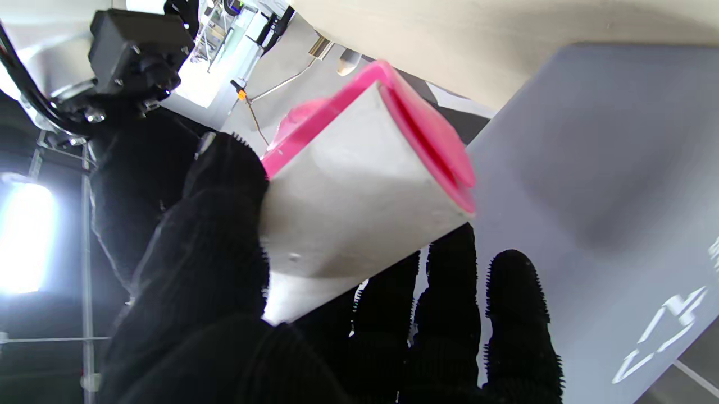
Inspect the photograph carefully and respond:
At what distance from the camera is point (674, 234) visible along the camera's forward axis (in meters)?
0.157

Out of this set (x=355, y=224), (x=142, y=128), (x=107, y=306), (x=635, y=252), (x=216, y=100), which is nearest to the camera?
(x=355, y=224)

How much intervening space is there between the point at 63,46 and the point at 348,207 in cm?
18.7

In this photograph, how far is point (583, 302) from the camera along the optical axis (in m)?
0.166

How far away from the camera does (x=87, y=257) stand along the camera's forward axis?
282.9 centimetres

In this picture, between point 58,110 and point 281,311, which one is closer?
point 281,311

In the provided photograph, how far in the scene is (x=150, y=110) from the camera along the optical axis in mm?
197

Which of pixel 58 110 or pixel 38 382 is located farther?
pixel 38 382

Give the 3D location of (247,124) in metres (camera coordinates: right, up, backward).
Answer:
(-0.310, 0.256, -0.916)

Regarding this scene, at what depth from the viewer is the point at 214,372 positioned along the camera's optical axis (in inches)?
1.87

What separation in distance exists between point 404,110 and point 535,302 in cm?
8.5

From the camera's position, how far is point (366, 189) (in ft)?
0.274

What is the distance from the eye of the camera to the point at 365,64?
784 mm

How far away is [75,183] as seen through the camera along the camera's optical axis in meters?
3.367

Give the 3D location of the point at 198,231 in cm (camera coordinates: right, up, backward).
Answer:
(-3.2, -0.4, -6.3)

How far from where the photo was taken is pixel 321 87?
0.847 metres

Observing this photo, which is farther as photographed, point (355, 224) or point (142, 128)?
point (142, 128)

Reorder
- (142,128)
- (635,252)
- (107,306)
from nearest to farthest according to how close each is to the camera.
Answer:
1. (635,252)
2. (142,128)
3. (107,306)

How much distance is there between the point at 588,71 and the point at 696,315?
0.188 metres

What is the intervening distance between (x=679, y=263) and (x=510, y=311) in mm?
136

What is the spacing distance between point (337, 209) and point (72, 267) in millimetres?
3595

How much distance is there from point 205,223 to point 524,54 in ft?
1.086

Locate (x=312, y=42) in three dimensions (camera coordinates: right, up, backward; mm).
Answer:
(-111, 475, -869)
